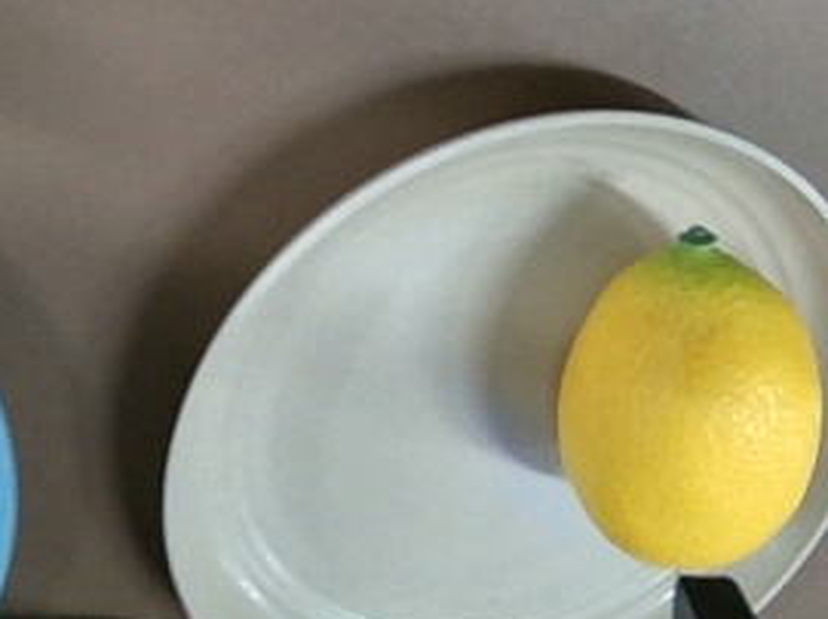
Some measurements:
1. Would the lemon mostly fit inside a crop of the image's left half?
no
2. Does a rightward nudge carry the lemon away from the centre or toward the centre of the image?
away from the centre
